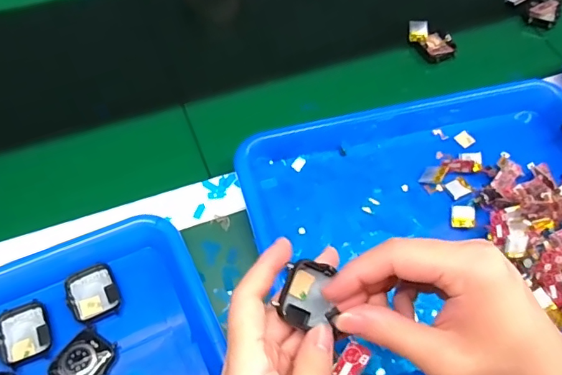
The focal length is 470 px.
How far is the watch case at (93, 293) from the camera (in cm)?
37.7
